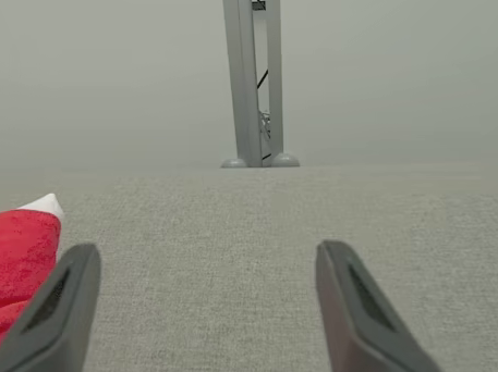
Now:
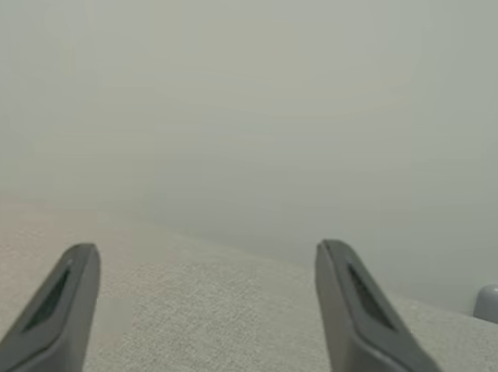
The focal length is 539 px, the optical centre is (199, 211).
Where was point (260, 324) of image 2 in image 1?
out of view
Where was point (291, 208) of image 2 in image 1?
[50, 147]
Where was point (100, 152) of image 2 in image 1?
out of view
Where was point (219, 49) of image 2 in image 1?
out of view
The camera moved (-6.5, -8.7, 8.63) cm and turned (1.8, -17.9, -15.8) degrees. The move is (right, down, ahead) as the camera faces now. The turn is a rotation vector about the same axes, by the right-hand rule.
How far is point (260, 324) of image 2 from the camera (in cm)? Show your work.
Match in image 1: out of view, so can't triangulate
Depth ≈ 37.8 cm
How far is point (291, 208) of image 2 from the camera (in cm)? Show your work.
Match in image 1: (50, 147)
Lens distortion: small
Corrected for the turn = (50, 147) rotated by (-1.8, 17.9, 15.8) degrees = (240, 152)
Disparity in y = 152 − 208 = -56 px
Pixels from centre = 152 − 211 = -59 px
Depth = (focal length × move down − pixels from centre × move ahead) ÷ disparity = (539 × (-8.7) − (-59) × 8.63) ÷ (-56) = (-4689.3 − (-509.17)) ÷ (-56) = -4180.13 ÷ (-56) = 74.6 cm
